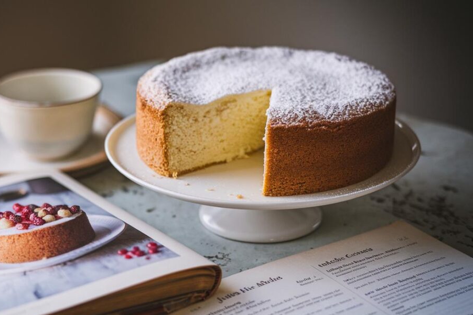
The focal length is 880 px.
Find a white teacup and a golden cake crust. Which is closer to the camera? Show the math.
White teacup: pixel (40, 109), depth: about 71.1 cm
Golden cake crust: pixel (292, 116), depth: about 61.8 cm
Depths: 61.8 < 71.1
Closer to the camera: golden cake crust
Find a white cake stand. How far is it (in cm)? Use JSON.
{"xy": [244, 195], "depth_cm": 61.7}
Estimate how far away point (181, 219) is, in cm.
66.9
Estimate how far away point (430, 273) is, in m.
0.583
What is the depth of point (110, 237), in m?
0.589
